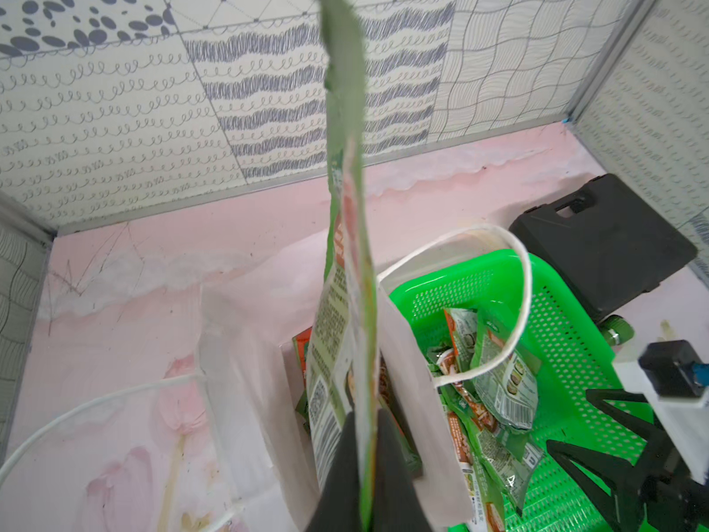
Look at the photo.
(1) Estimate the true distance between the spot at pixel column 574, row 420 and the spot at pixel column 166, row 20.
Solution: 29.5 inches
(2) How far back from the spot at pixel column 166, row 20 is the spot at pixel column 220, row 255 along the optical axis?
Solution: 6.4 inches
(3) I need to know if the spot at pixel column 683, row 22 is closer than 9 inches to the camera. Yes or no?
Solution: No
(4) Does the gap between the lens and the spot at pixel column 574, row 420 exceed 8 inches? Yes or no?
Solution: Yes
